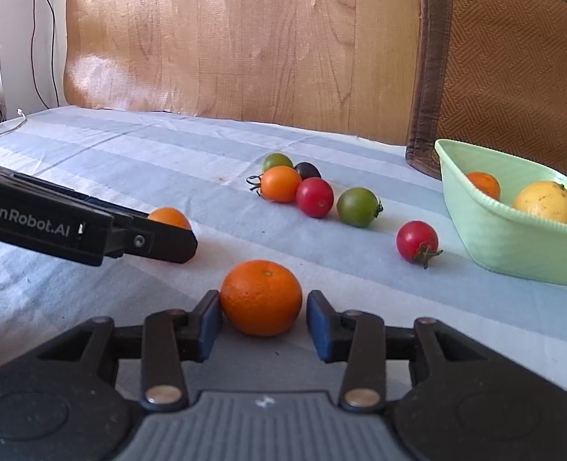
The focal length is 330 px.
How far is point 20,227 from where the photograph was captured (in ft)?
0.28

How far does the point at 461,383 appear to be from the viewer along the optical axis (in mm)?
56

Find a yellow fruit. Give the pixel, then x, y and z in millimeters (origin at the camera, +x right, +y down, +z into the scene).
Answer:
(544, 203), at (202, -19, 201)

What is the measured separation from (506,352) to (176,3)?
2.121ft

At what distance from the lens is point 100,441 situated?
4.1cm

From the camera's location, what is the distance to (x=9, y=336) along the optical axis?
0.13m

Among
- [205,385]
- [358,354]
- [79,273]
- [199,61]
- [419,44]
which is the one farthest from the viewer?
[199,61]

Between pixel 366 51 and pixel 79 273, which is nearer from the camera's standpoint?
pixel 79 273

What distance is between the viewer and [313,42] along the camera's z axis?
1.422 feet

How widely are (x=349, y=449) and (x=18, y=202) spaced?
4.49 inches

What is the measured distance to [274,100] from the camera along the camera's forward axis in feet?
1.66

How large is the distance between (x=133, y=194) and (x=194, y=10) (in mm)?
400

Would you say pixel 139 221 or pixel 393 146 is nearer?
pixel 139 221

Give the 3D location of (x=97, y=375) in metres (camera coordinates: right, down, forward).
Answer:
(-0.038, 0.031, 0.058)

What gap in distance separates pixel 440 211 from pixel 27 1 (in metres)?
0.98

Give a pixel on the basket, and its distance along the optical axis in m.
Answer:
(509, 245), 0.186 m

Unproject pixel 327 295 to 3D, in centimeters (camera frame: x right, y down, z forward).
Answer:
(2.4, 3.6, 18.3)

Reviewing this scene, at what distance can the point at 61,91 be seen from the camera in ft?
2.19

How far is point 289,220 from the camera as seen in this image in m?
0.25

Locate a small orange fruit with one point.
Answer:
[483, 184]
